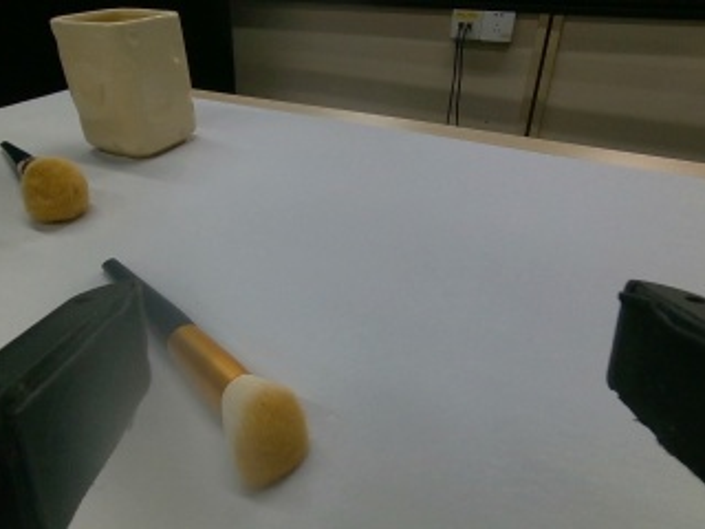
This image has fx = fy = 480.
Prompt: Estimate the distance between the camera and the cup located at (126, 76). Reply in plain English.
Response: Around 365 millimeters.

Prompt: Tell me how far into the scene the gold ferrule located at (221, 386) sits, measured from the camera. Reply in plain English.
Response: Around 176 millimeters.

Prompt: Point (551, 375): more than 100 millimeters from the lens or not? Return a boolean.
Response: true

